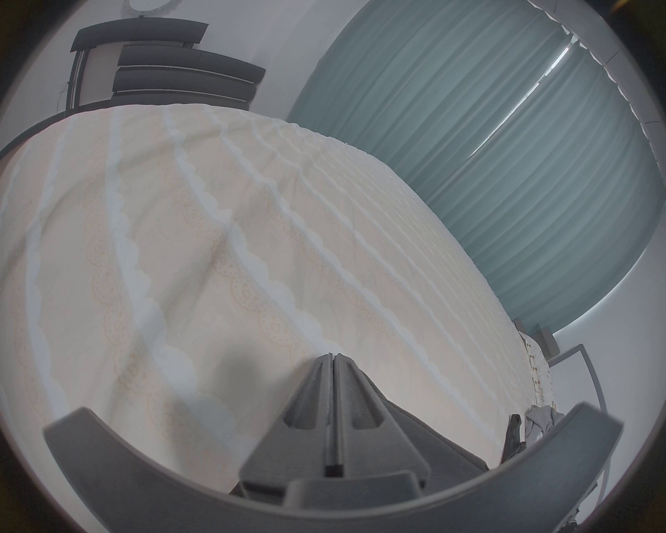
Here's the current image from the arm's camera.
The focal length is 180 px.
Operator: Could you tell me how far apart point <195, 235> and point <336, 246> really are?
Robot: 13.4 centimetres
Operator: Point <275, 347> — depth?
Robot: 10.2 centimetres
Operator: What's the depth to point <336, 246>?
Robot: 19.7 centimetres
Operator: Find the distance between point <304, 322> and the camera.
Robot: 12.3 centimetres
